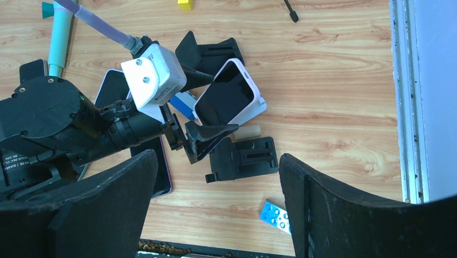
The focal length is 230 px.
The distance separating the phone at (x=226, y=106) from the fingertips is 227 millimetres.
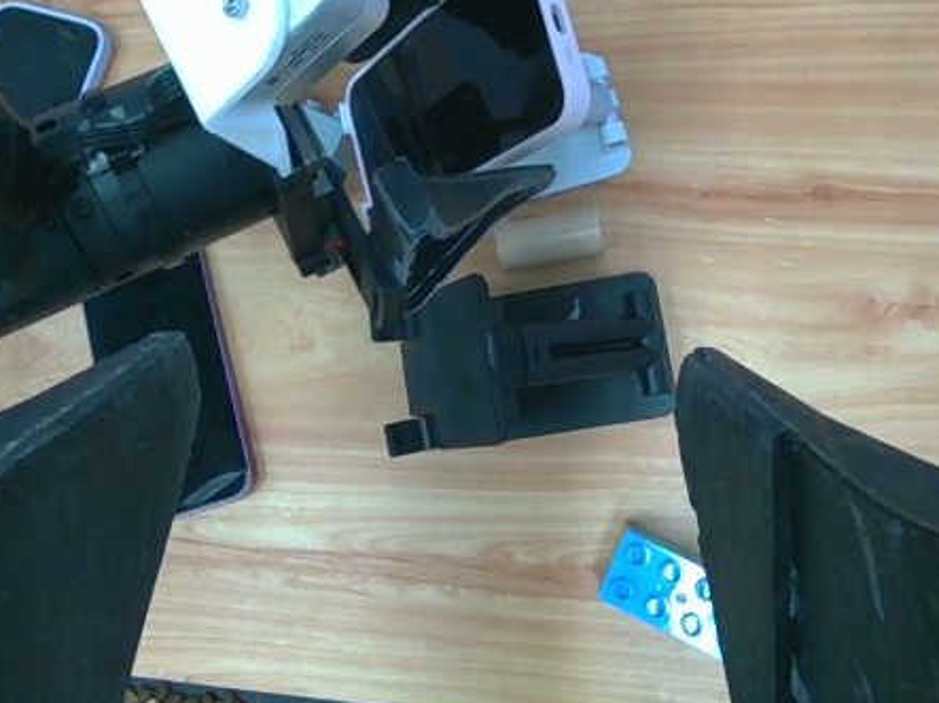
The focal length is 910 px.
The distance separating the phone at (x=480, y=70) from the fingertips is 210 millimetres.
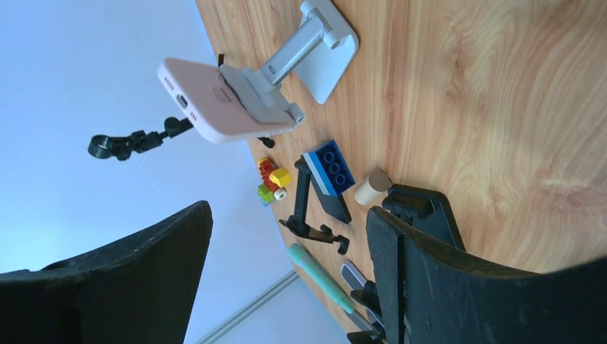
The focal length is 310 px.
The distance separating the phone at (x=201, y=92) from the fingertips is 128 millimetres.
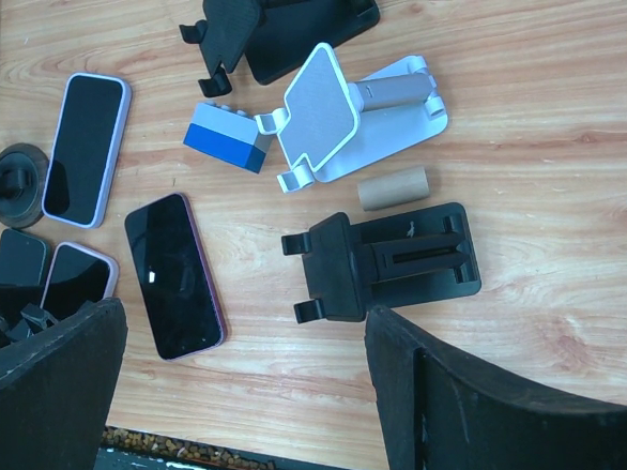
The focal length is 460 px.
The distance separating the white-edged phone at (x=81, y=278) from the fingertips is 358 millimetres.
